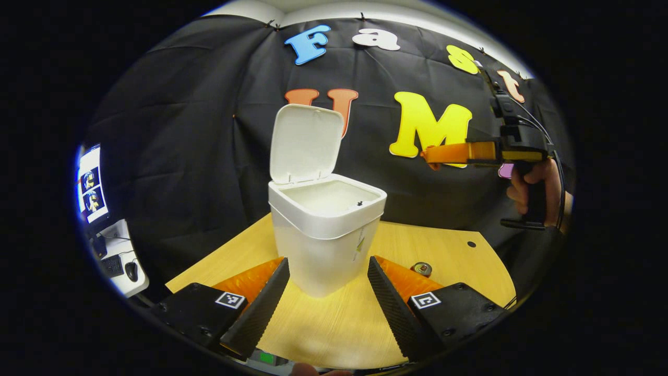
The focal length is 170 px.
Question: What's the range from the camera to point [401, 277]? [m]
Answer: 0.100 m.

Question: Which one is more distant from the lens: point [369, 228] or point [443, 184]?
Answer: Point [443, 184].

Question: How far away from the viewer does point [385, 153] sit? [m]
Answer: 0.588 m.

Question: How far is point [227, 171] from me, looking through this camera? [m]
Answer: 0.692 m.

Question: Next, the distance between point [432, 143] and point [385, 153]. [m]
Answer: 0.193 m.

